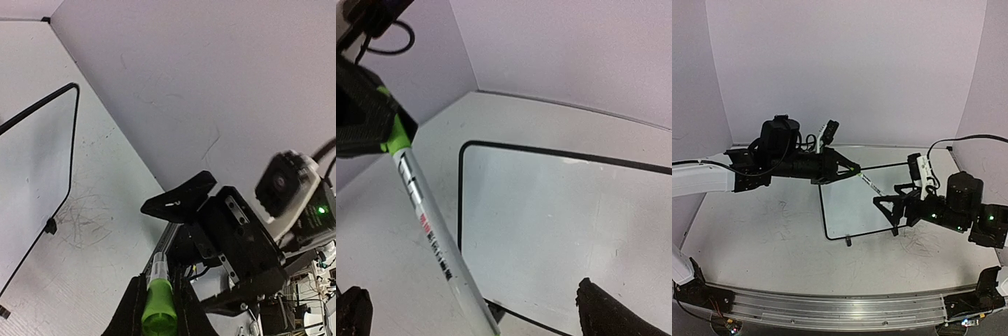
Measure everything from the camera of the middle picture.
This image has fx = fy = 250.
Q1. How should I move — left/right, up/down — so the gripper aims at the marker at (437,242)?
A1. 1.7 centimeters left and 1.8 centimeters up

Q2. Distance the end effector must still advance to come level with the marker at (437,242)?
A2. 1.9 centimeters

